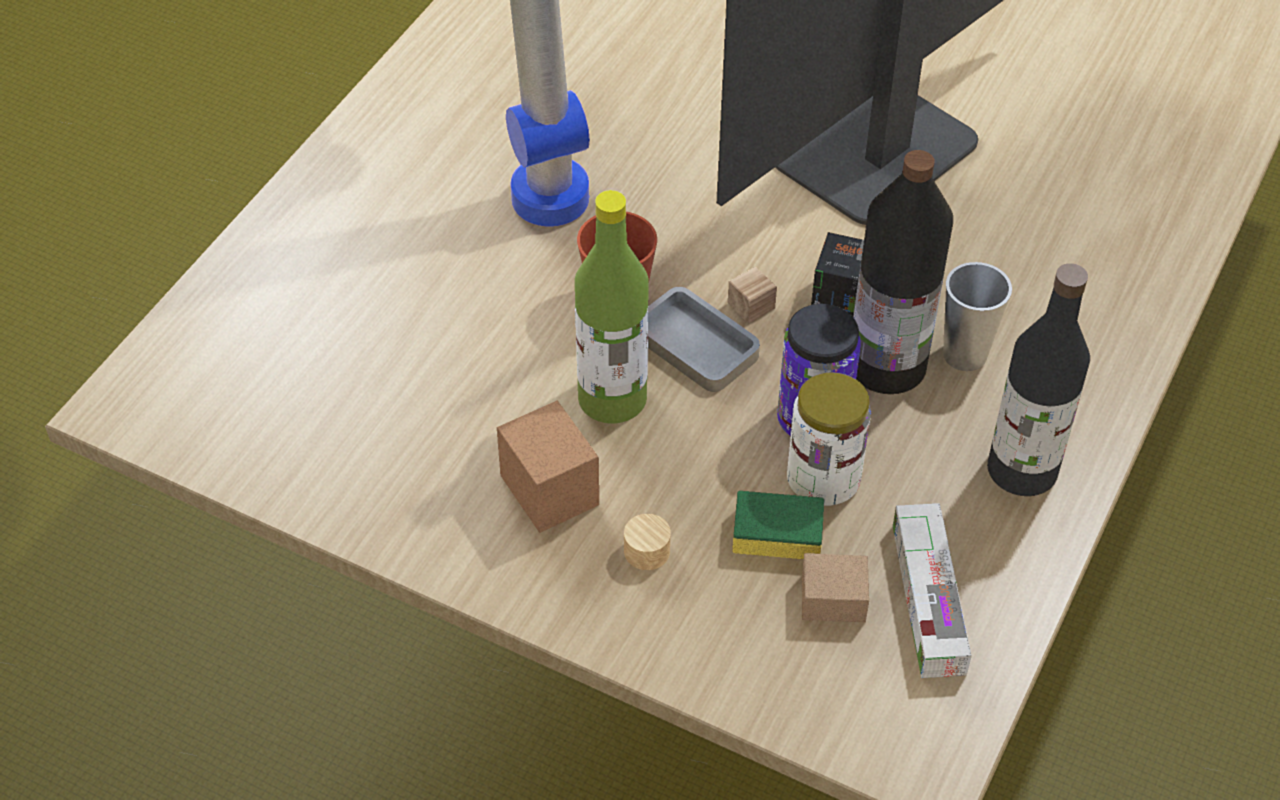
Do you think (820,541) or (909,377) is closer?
(820,541)

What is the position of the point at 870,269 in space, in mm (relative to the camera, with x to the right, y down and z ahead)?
(239, -135, 2040)

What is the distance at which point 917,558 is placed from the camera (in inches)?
77.90

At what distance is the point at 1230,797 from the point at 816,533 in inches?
39.46

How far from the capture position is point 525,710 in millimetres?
2756

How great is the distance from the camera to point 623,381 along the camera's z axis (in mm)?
2083

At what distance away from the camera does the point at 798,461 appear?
202.8 centimetres

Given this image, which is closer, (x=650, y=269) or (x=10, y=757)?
(x=650, y=269)

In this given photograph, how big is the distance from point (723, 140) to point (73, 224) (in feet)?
5.340

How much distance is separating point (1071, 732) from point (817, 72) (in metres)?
1.075

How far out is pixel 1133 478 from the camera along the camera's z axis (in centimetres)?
302.1

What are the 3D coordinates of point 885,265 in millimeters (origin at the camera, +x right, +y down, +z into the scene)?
(252, -138, 2016)

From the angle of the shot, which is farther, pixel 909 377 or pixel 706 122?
pixel 706 122

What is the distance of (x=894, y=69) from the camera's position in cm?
225.3

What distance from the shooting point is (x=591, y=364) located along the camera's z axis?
2069mm

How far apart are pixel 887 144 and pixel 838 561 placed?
60.9 centimetres

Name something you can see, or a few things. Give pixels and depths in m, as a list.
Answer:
- box [548, 466]: 1.992 m
- bottle [1042, 392]: 1.946 m

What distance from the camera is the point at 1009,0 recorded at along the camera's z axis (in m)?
2.594
